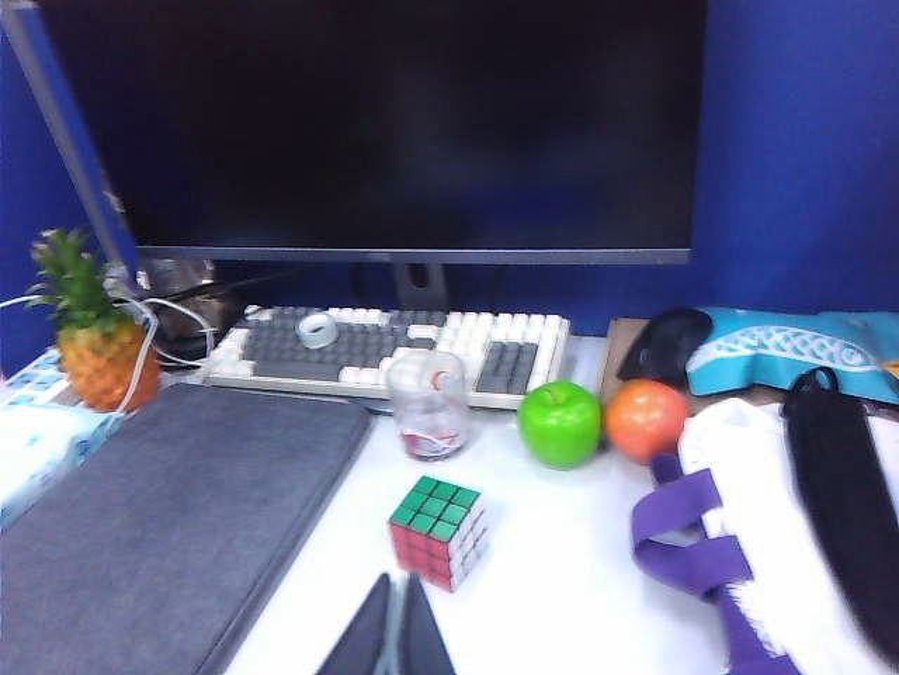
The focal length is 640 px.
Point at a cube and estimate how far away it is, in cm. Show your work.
Position in the image: (438, 523)
Edge pixels: (396, 508), (482, 551)
Size in pixels = sqrt((482 - 396)^2 + (551 - 508)^2) = 96 px
True size: about 8.0 cm
Distance from the camera = focal length * true size / size in pixels = 640 * 8.0 / 96 = 53.3 cm
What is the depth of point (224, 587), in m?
0.508
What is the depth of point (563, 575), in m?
0.503
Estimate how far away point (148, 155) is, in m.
0.670
